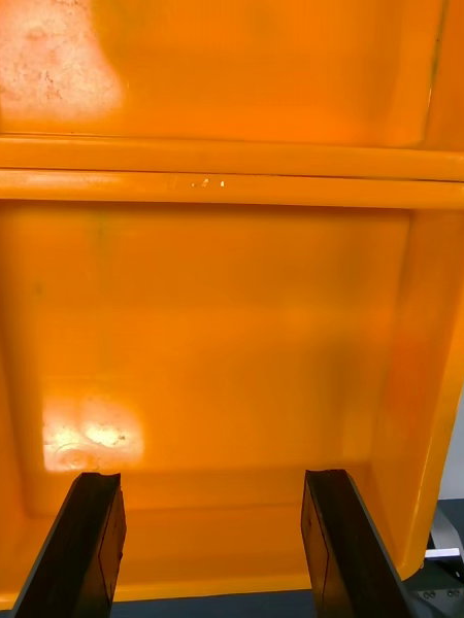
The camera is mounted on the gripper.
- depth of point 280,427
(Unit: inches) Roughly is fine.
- 14 inches
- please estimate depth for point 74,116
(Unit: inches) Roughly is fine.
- 10 inches
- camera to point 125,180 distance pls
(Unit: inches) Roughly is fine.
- 8 inches
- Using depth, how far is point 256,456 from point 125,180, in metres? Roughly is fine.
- 0.25 metres
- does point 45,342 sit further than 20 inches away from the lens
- No
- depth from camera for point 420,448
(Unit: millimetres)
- 295 millimetres
